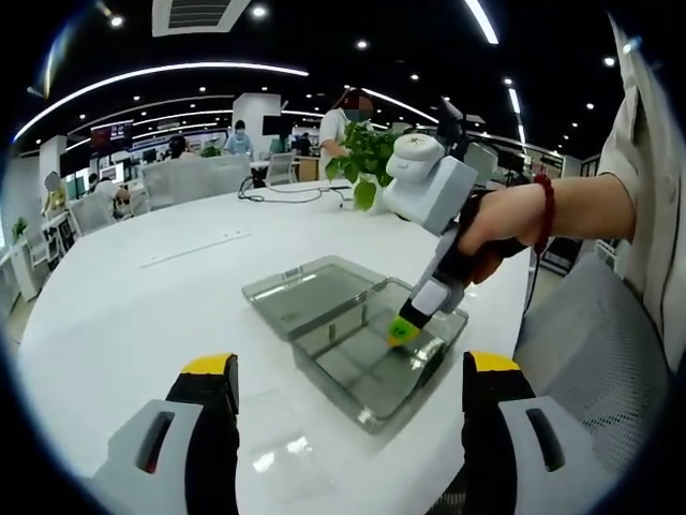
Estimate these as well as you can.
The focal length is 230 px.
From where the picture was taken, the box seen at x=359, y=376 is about 20.5 centimeters away.
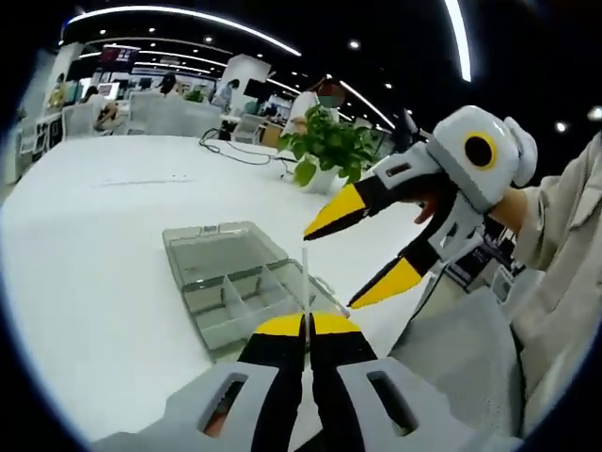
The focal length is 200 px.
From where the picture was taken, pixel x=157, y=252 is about 23.5 centimeters away.
